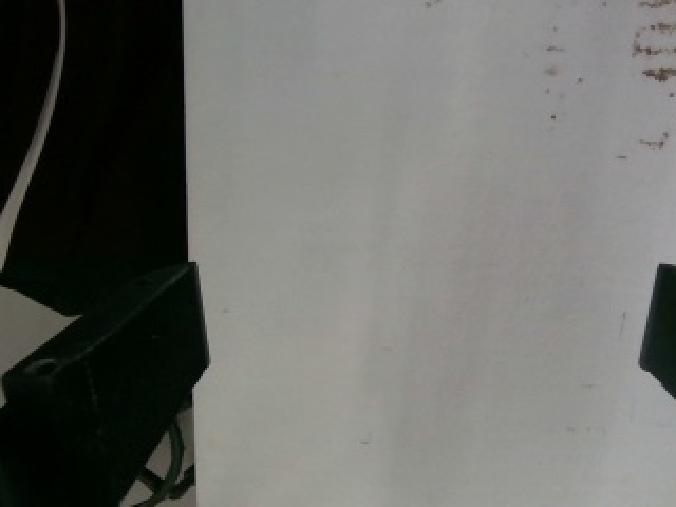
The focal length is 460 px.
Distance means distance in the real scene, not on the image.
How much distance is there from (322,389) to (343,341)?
0.031 m

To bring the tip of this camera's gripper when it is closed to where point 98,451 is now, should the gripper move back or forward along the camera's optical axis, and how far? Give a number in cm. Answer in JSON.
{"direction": "back", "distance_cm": 4.6}

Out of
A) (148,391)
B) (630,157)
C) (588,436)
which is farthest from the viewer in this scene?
(588,436)

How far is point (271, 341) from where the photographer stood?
258mm

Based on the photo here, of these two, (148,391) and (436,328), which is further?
(436,328)

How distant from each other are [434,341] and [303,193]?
0.349 feet

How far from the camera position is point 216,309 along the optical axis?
25.7 centimetres

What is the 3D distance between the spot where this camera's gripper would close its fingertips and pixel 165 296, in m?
0.056

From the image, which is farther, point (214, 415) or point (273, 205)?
point (214, 415)

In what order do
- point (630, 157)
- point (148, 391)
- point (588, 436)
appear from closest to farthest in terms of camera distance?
1. point (148, 391)
2. point (630, 157)
3. point (588, 436)

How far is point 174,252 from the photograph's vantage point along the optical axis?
343 millimetres

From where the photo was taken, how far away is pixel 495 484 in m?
0.259

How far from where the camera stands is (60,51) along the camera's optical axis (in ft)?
1.031

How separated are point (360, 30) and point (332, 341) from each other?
6.35 inches

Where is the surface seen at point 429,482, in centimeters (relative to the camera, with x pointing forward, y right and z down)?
(26.3, 5.4, 13.4)

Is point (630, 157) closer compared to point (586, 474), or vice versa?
point (630, 157)

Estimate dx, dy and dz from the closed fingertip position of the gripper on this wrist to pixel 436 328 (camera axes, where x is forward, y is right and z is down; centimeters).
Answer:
(13.6, 3.5, 3.4)

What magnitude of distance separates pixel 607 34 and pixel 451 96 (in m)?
0.082

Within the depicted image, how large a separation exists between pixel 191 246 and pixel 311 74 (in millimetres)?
110

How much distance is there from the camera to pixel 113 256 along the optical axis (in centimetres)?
34.0

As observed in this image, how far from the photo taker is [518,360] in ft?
0.805

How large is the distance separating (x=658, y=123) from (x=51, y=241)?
382 mm

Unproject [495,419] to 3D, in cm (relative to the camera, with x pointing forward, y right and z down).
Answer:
(25.2, 8.9, 9.4)

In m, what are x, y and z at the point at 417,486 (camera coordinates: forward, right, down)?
(0.264, 0.046, 0.136)

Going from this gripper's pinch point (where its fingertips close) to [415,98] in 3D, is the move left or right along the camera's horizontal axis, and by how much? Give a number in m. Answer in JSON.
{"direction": "right", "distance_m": 0.020}

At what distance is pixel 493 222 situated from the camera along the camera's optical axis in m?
0.234

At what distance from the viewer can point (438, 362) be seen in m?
0.250
